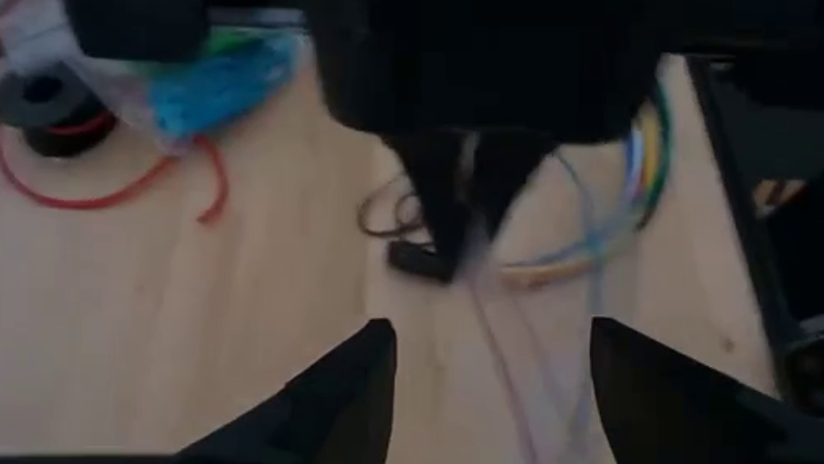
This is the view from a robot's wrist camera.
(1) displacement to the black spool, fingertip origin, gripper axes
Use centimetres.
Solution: Relative to the gripper's fingertips, the black spool is positioned 28.8 cm left, 2.6 cm up and 27.2 cm forward.
